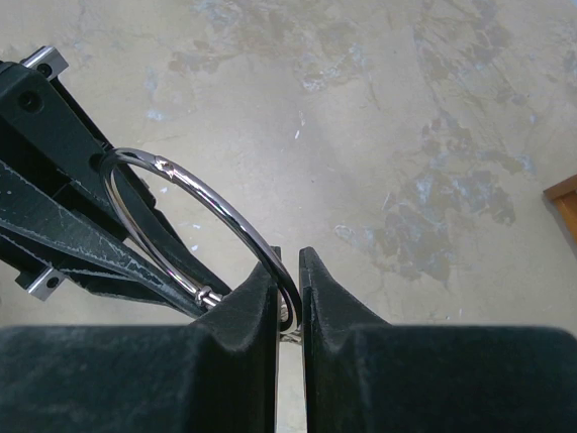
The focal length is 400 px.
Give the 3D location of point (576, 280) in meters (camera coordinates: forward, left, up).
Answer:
(0.357, -0.264, -0.058)

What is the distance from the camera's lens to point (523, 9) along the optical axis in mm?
413

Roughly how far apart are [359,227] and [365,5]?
25.1 centimetres

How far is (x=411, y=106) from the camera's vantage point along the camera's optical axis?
1.334 feet

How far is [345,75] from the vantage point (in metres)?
0.422

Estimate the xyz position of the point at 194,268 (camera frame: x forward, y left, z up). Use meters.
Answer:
(0.173, 0.041, -0.023)

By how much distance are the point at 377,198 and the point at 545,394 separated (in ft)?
1.213

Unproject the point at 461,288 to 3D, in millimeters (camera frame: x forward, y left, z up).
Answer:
(367, -161, -67)

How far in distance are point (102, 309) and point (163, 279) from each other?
0.280m

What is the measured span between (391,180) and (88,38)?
0.391 m

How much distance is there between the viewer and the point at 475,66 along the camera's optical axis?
1.336 ft

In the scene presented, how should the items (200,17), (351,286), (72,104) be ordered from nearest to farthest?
1. (72,104)
2. (351,286)
3. (200,17)

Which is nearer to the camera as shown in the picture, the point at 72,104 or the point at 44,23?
the point at 72,104

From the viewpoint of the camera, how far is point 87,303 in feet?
1.332

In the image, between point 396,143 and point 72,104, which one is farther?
point 396,143

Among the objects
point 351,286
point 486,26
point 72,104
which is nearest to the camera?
point 72,104

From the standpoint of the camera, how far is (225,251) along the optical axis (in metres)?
0.400

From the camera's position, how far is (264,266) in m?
0.120

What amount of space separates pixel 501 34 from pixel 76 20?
1.605 ft

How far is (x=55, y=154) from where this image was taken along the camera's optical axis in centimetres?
15.4

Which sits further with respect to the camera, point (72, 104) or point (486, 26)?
point (486, 26)

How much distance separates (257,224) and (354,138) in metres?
0.133

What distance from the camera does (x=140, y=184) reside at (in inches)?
8.75
